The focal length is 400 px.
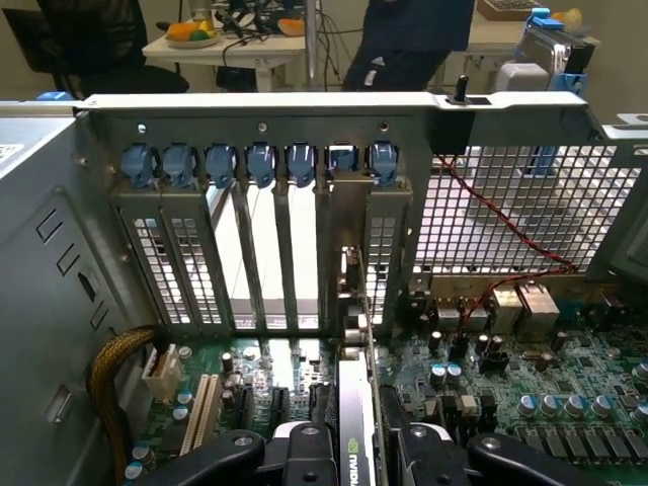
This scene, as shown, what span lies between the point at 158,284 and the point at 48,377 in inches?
3.26

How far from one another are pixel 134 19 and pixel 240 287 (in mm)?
2381

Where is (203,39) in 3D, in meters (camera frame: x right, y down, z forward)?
(-0.436, -0.753, 1.431)

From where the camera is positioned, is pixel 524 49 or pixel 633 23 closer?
pixel 524 49

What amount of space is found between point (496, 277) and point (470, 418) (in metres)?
0.092

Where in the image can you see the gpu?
(356, 446)

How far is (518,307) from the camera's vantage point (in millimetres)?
245

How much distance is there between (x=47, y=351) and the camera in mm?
157

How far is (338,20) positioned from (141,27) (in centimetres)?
107.2

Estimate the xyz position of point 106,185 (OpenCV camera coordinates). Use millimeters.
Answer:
(-107, -31, 196)

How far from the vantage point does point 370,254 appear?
0.714ft

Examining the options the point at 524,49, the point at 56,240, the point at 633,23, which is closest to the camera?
the point at 56,240

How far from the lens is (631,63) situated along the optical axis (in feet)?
4.977

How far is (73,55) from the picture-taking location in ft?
6.954

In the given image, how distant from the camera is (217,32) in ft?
5.041

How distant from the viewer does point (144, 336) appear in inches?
7.20

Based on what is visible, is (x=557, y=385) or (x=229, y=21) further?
(x=229, y=21)

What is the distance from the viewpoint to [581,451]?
199 mm
